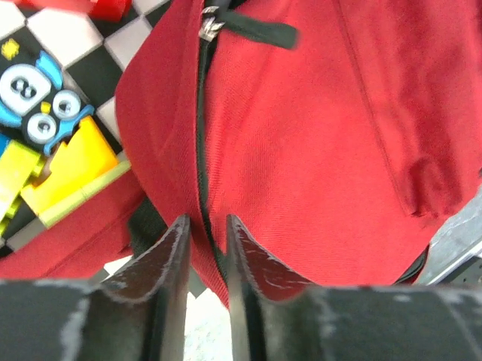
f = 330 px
Prompt: Relative to the black zipper at (x=275, y=34), is a leftward gripper move in the camera view a move away from or toward it?
Response: Away from

Prompt: To look directly at the bag at (x=330, y=138), should a person sharing the camera's viewpoint turn left or right?
Response: Right

